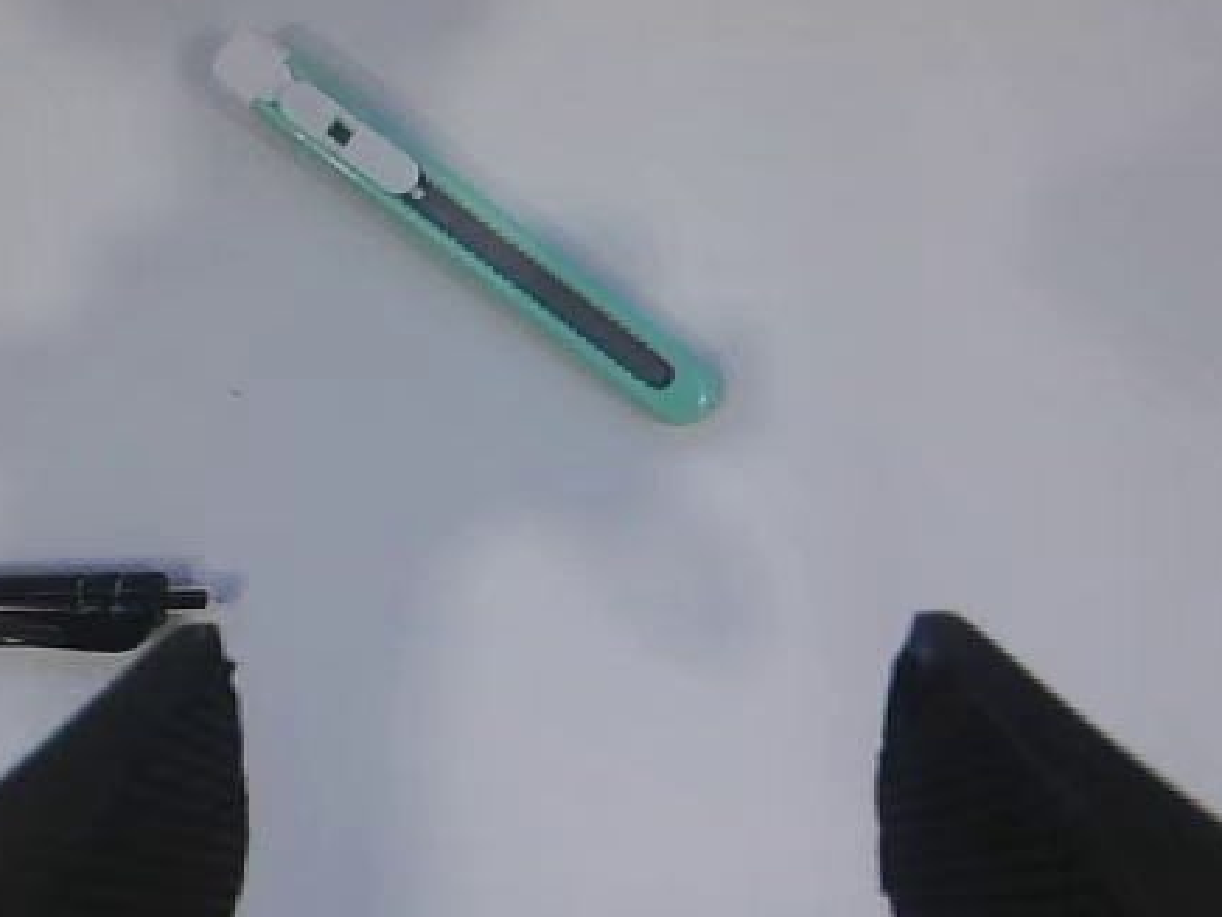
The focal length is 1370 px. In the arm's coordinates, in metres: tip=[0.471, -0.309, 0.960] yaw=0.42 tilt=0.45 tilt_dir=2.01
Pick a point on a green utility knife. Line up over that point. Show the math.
Green utility knife: pixel (634, 354)
Going straight down, the gripper lands at: (550, 511)
Offset right in the picture ≈ 0.018 m
Offset up in the picture ≈ 0.033 m
Picture right, in the arm's axes = (cos(yaw), sin(yaw)) = (cos(0.42), sin(0.42)) = (0.913, 0.408)
Picture up, in the arm's axes = (-sin(yaw), cos(yaw)) = (-0.408, 0.913)
Move = offset right * picture right + offset up * picture up = 0.018 * (0.913, 0.408) + 0.033 * (-0.408, 0.913) = (0.003, 0.037) m
New position = tip + move = (0.471, -0.309) + (0.003, 0.037) = (0.474, -0.272) m
Distance to move = sqrt(0.003^2 + 0.037^2) = 0.037 m
Lined up before moving (within 0.02 m)? 0.037 >= 0.02, so no
